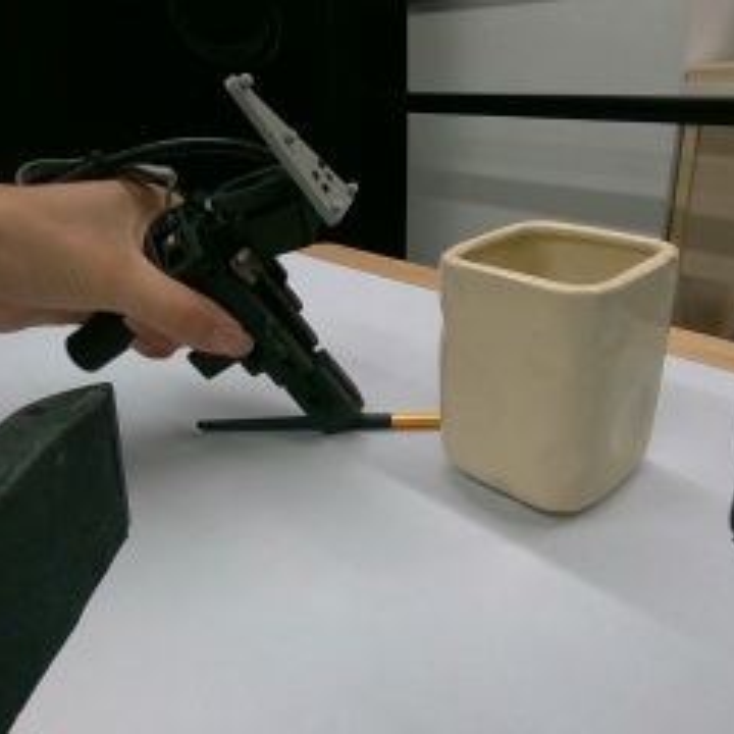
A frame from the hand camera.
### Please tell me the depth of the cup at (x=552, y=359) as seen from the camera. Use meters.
About 0.250 m from the camera.

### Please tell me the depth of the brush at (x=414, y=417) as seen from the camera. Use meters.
About 0.363 m from the camera.

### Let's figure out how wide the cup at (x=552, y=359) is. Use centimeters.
About 9.5 cm across.

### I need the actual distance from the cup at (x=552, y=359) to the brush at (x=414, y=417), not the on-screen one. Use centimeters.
They're about 12.5 cm apart.

